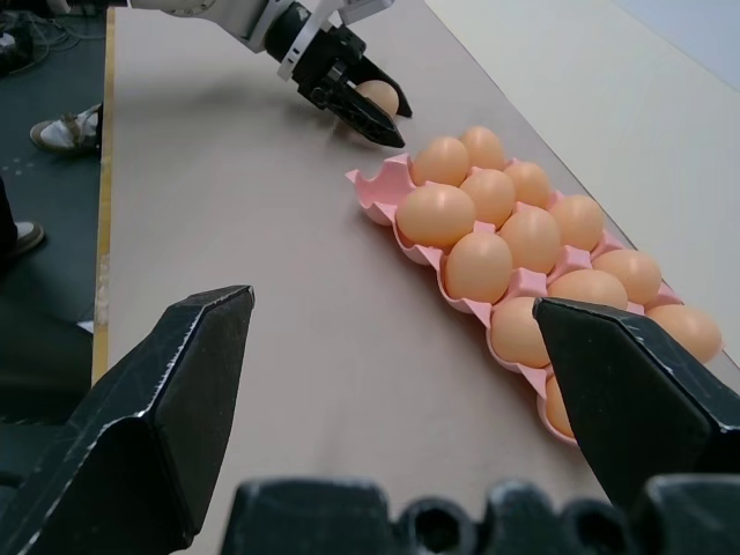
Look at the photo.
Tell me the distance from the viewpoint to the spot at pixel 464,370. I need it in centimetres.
26.7
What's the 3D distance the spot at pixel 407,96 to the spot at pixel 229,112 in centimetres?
17.8
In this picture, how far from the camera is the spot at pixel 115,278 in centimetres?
26.8
